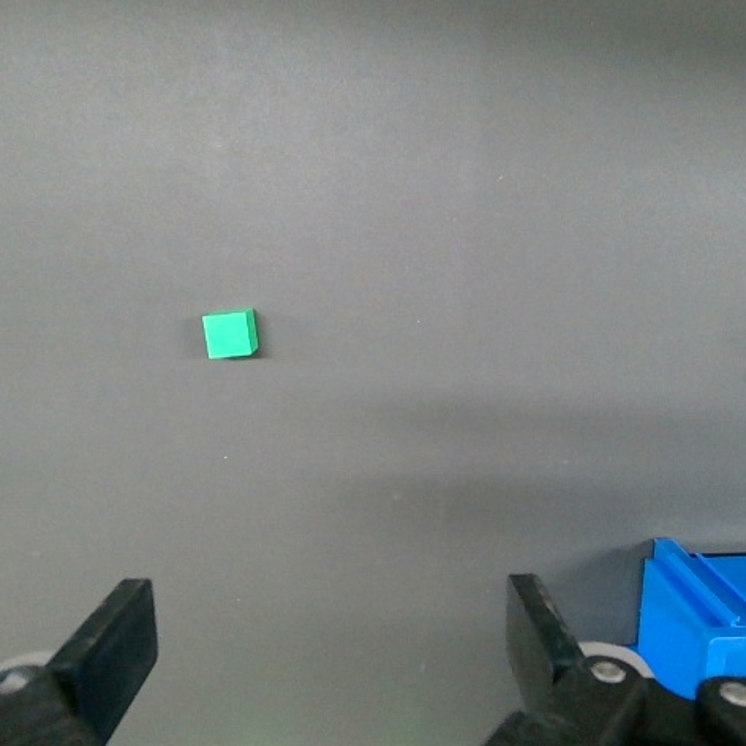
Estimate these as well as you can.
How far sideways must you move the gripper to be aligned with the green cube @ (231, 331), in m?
0.104 m to the left

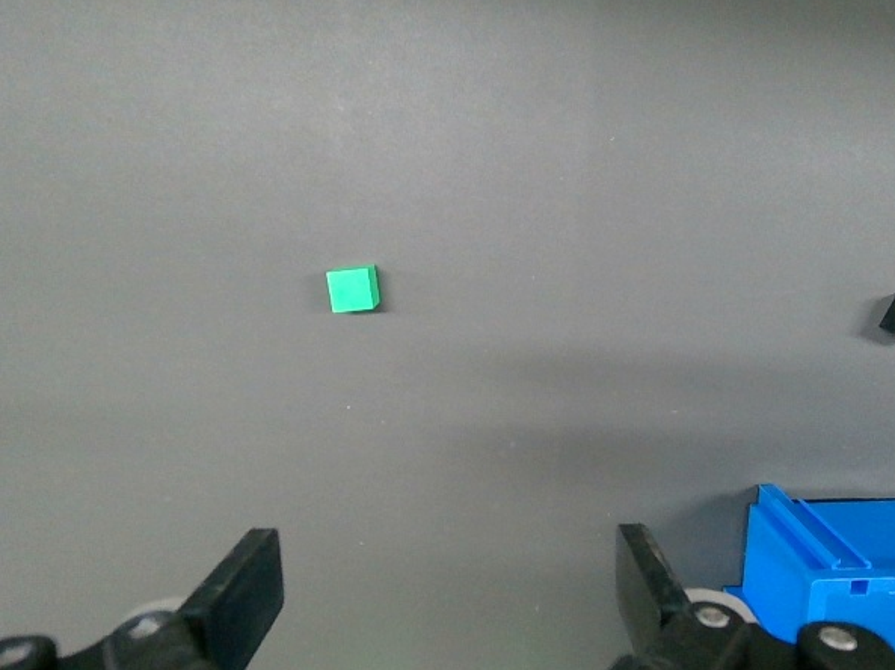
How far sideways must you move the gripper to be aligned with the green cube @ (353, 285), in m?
0.104 m to the left

